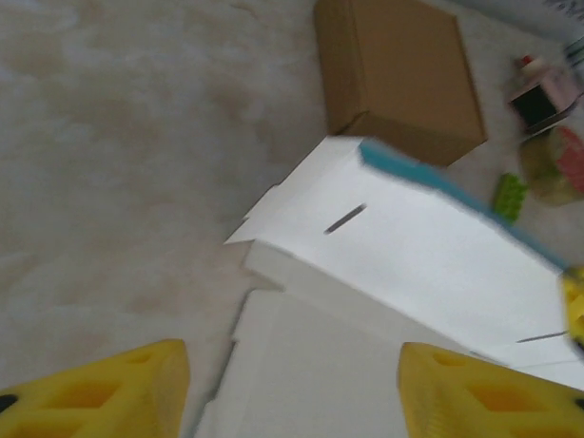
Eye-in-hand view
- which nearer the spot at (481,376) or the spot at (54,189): The spot at (481,376)
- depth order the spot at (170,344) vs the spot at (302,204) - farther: The spot at (302,204)
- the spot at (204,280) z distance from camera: 25.0 cm
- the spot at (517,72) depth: 54.4 cm
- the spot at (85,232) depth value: 22.5 cm
